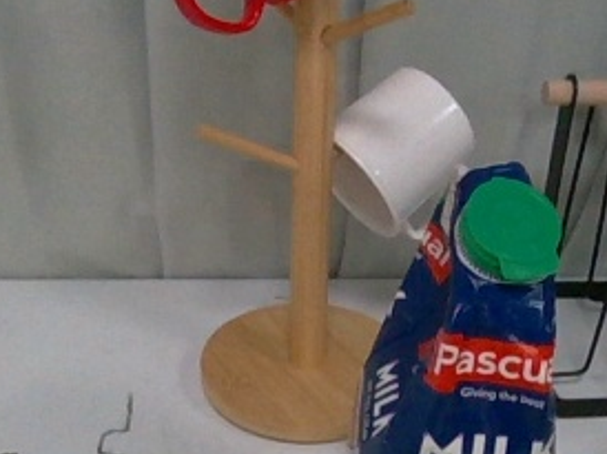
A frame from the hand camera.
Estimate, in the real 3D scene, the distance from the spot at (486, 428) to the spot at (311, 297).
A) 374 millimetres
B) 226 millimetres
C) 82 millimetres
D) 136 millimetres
B
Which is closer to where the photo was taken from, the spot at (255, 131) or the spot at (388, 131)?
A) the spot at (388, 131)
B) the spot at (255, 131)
A
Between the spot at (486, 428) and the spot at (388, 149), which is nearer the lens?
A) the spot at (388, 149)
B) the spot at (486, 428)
B
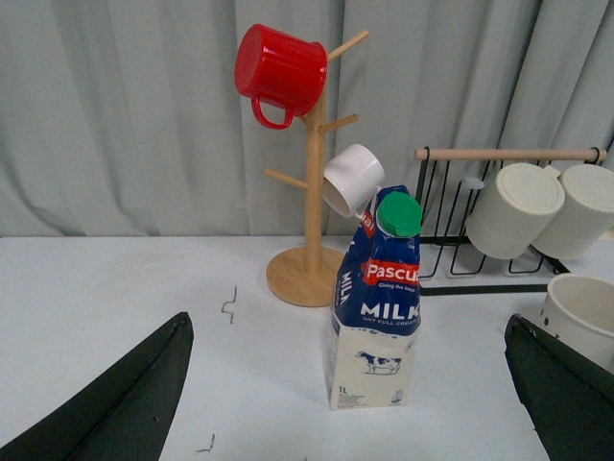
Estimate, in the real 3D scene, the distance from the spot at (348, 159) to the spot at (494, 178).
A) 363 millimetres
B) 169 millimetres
B
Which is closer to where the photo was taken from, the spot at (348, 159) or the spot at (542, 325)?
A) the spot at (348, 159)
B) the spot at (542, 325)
B
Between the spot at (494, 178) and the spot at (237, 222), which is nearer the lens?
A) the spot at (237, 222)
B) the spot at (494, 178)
B
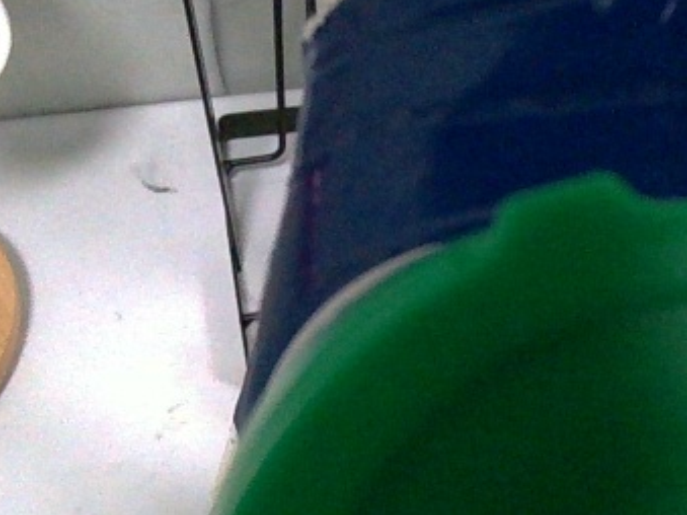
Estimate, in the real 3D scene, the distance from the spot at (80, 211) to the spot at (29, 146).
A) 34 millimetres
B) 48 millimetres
B
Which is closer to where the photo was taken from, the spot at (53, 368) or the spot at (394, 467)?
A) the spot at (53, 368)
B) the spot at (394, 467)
B
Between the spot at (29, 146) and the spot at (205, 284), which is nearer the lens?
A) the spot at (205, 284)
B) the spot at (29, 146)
A
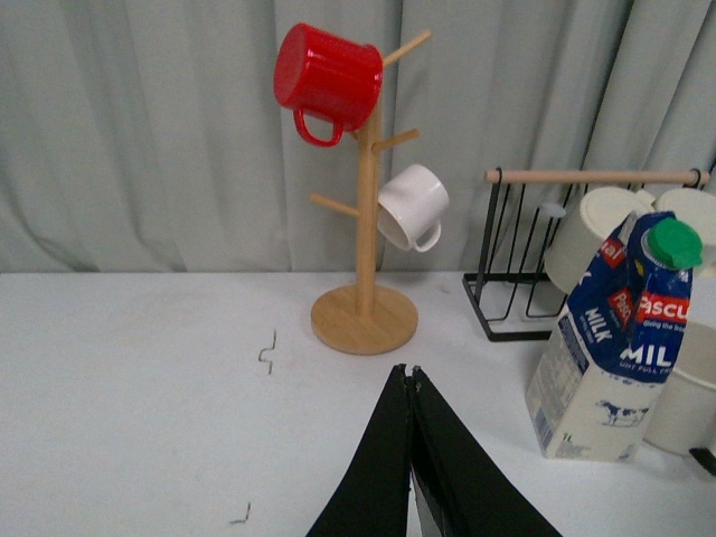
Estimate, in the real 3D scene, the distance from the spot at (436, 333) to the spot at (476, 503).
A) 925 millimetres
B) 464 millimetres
B
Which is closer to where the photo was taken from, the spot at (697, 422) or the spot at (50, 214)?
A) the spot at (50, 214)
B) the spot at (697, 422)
B
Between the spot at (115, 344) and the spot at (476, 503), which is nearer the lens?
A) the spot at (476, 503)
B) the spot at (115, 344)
A
